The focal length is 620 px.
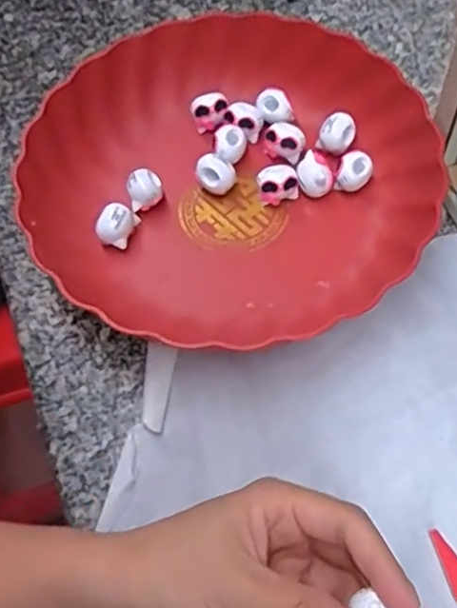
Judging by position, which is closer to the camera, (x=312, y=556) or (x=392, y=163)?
(x=312, y=556)

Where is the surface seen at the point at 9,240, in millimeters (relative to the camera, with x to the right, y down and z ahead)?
(-141, -41, 411)

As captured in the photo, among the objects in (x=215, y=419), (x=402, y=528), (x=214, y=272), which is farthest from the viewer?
(x=214, y=272)

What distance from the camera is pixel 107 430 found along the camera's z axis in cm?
34.1

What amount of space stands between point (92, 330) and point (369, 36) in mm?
312

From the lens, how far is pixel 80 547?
0.257 meters

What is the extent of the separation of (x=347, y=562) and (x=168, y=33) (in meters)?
0.351

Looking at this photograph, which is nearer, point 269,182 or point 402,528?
point 402,528

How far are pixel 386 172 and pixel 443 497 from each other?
20.7cm

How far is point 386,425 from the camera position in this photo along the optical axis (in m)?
0.324

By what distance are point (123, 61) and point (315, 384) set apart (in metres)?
0.251

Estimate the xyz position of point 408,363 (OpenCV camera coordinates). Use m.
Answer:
(0.101, 0.034, 0.340)

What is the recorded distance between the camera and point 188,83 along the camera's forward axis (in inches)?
17.18

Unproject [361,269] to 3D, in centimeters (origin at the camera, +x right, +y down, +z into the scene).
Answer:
(8.0, -2.0, 36.6)

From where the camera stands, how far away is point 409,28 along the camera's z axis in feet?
1.587

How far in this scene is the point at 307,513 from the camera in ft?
0.777

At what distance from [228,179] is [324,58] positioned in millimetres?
109

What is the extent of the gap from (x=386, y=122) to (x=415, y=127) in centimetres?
2.8

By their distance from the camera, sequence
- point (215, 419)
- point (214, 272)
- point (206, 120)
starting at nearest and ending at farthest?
point (215, 419)
point (214, 272)
point (206, 120)

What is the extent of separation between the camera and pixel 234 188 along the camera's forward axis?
0.410 meters

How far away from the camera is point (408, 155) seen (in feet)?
1.260

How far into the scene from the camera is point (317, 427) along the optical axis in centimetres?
32.4

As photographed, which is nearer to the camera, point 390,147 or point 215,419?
point 215,419
